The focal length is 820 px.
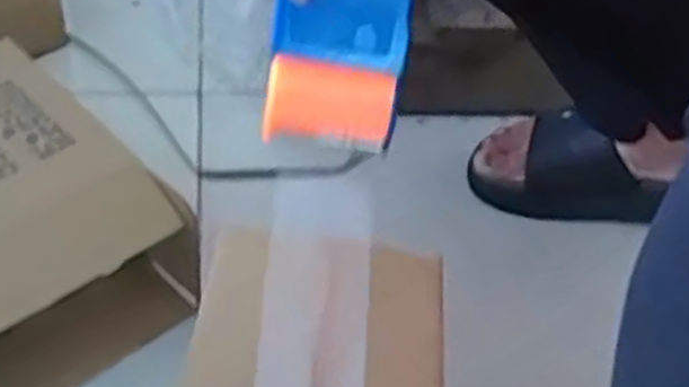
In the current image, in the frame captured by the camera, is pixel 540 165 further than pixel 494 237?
No

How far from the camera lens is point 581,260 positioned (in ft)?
2.494

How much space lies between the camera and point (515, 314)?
74.0cm

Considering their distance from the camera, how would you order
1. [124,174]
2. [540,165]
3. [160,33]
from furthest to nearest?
[160,33], [540,165], [124,174]

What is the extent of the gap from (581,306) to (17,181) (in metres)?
0.482

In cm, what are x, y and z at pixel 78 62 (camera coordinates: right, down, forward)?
(-26.4, -13.1, 79.3)

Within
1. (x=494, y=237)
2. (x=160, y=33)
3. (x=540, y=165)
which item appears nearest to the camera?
(x=540, y=165)

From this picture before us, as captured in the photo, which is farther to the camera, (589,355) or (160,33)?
(160,33)

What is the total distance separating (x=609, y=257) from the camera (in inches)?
29.89

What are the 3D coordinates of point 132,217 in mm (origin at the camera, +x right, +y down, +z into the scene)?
(-138, 15, 524)

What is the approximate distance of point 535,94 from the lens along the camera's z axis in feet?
2.629

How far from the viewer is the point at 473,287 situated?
750 millimetres

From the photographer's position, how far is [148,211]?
52.9 centimetres

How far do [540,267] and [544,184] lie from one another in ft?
0.325

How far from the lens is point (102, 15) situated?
85.4 centimetres

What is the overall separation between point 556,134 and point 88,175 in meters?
0.388

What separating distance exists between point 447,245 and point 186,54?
32.5 centimetres

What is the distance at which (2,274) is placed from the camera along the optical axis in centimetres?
47.7

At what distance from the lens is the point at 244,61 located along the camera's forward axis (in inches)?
31.51

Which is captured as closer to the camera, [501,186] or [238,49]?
[501,186]

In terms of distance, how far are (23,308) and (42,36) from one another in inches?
15.98

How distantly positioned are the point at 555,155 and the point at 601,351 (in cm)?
16.8

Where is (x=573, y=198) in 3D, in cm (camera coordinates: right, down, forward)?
(18.7, 0.3, 70.6)
